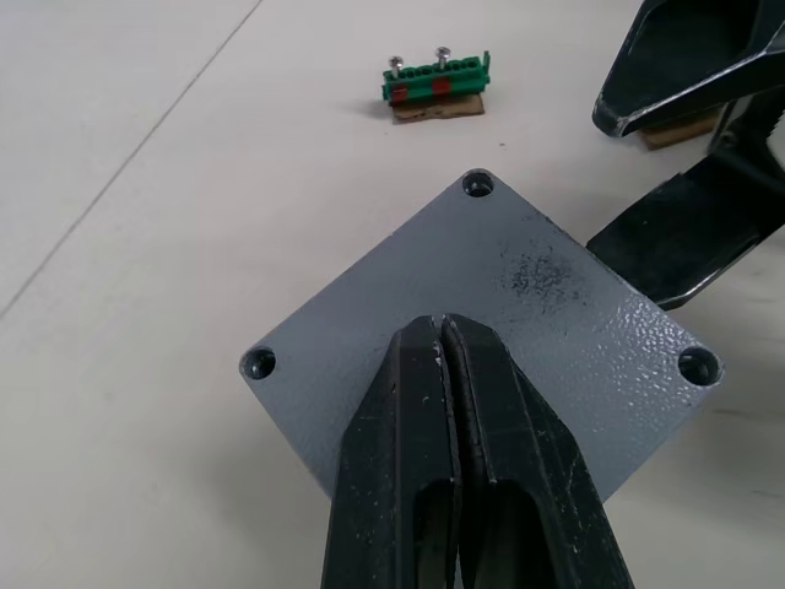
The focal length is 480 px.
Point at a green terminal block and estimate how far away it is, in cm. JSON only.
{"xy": [459, 76], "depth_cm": 21.1}
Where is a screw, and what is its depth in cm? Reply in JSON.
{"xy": [443, 52], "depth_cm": 20.4}
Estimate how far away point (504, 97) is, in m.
0.223
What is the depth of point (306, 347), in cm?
10.8
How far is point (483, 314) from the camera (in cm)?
10.6
